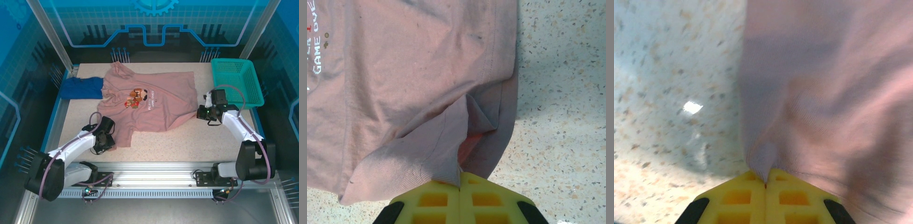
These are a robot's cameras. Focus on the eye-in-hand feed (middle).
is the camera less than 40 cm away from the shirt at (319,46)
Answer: Yes
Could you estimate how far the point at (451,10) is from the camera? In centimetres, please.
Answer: 18.9 cm
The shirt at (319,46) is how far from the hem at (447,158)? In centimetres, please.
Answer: 28.8 cm
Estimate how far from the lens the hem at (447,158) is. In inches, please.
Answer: 3.5 in
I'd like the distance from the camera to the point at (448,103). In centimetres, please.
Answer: 17.9 cm
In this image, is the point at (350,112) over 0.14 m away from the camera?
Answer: Yes
